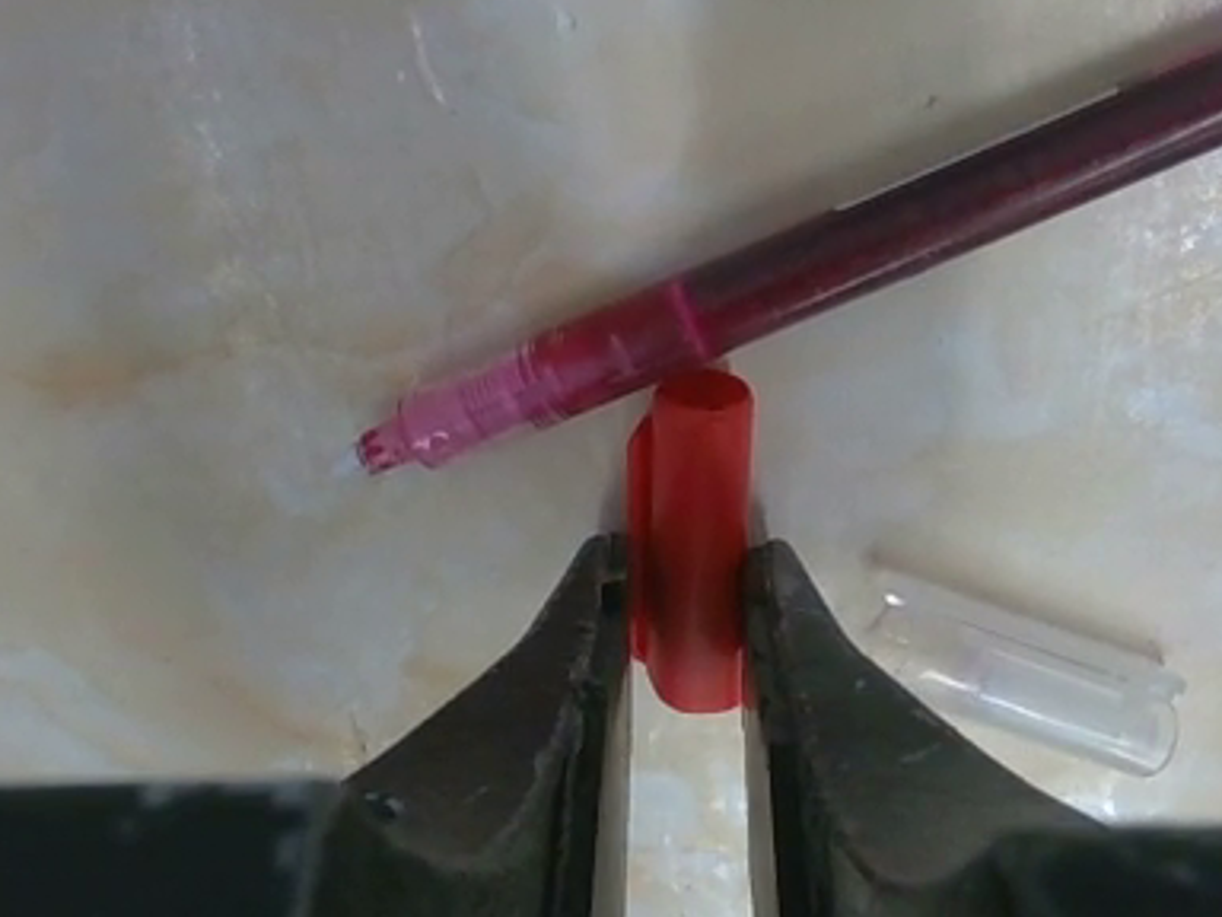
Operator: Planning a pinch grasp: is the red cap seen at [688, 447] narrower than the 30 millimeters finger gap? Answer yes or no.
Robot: yes
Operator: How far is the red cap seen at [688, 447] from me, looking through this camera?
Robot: 132 millimeters
